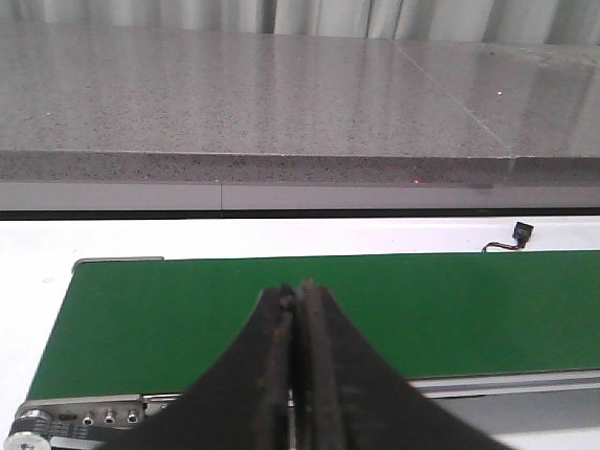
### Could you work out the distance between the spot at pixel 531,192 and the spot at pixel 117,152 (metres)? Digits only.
0.546

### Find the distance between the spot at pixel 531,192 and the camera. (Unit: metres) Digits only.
0.715

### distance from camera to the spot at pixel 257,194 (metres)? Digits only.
0.661

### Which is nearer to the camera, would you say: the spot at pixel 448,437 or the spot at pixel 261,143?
spot at pixel 448,437

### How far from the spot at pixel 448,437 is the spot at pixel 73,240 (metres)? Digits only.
0.614

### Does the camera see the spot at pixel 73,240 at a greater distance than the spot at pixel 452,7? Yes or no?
no

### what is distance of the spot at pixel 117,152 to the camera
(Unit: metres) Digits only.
0.598

